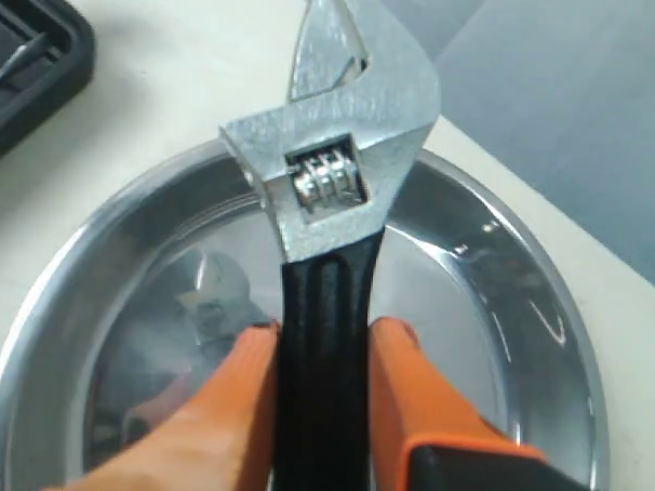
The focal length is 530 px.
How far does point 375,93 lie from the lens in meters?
0.112

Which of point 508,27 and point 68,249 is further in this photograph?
point 508,27

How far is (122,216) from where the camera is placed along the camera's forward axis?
196mm

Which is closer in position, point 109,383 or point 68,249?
point 68,249

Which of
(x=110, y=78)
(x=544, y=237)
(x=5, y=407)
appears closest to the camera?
(x=5, y=407)

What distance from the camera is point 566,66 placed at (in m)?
0.309

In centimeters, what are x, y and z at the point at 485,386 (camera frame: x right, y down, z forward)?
(7.3, 6.5, 25.0)

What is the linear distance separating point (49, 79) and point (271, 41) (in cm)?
10.9

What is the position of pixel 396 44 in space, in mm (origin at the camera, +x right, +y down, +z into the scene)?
(15, -44, 114)

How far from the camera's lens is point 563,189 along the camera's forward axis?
1.231 feet

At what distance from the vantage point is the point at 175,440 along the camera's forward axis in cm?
7.3

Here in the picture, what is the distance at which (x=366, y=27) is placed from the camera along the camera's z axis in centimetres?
11.3

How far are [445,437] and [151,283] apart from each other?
17.0 centimetres

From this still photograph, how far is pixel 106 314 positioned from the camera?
21.1 cm

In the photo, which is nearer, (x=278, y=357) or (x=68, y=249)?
(x=278, y=357)

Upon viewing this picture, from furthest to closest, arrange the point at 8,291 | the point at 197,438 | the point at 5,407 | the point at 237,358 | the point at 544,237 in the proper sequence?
1. the point at 544,237
2. the point at 8,291
3. the point at 5,407
4. the point at 237,358
5. the point at 197,438

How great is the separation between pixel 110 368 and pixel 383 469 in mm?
142

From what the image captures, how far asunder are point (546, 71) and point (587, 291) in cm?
13.3

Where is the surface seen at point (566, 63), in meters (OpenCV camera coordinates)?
(0.139, -0.106, 0.307)

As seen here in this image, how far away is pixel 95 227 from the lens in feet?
0.617

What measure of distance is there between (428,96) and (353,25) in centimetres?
2.2

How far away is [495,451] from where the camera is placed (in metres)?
0.072

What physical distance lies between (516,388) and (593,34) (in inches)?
7.60
